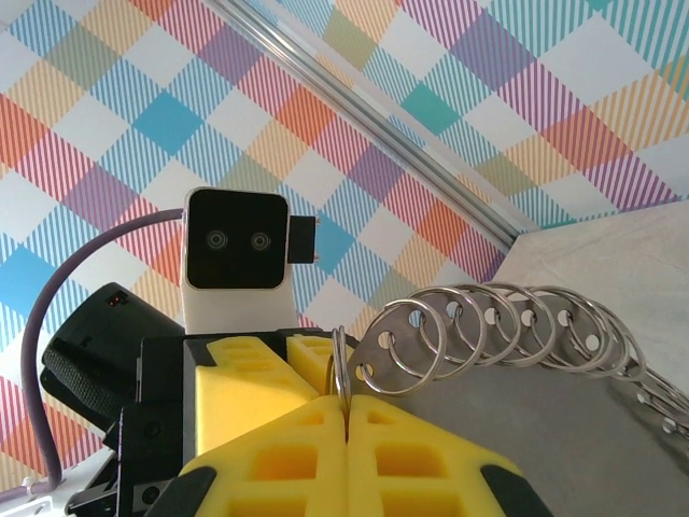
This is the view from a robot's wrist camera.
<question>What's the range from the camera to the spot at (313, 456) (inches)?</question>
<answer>2.8 inches.</answer>
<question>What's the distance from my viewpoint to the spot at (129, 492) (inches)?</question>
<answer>5.8 inches.</answer>
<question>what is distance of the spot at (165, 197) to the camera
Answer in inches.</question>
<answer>28.8 inches.</answer>
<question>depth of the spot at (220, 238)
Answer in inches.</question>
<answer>6.8 inches.</answer>
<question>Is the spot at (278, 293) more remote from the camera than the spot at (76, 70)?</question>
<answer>No.</answer>
